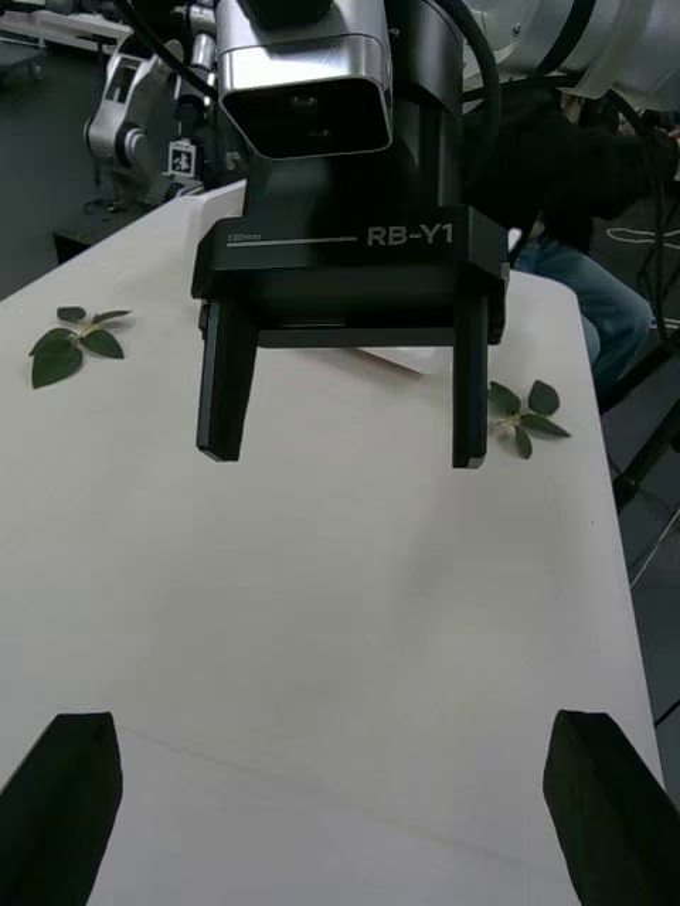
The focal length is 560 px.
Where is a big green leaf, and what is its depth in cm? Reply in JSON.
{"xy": [106, 344], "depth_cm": 62.1}
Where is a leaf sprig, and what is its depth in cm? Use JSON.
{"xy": [541, 401], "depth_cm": 65.3}
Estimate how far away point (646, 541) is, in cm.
154.3
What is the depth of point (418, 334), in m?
0.224
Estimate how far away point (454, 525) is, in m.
0.495
